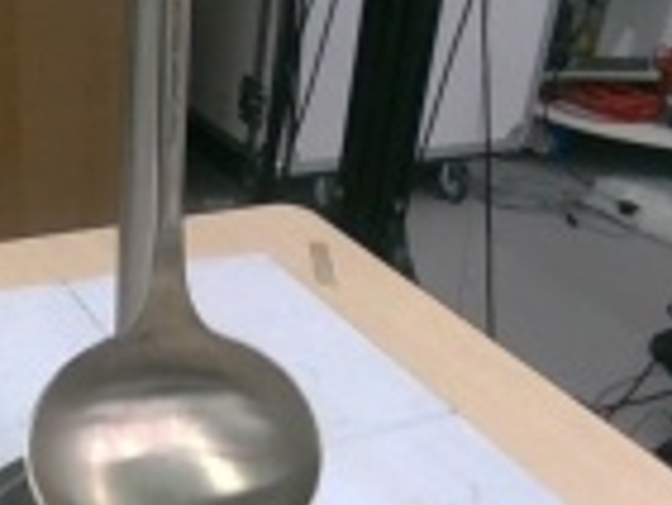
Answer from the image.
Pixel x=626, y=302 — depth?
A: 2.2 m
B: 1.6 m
A
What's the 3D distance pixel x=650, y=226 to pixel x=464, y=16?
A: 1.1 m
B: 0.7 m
B
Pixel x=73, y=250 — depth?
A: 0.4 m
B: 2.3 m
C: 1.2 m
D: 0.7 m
D
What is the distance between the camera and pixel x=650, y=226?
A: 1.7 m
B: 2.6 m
B
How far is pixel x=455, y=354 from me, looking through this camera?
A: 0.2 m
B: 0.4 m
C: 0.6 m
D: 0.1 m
C
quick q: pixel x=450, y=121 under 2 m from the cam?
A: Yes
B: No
B
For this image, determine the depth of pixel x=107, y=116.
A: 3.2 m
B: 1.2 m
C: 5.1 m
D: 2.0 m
D
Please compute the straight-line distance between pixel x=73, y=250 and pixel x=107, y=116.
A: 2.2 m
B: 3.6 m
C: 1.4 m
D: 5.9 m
C
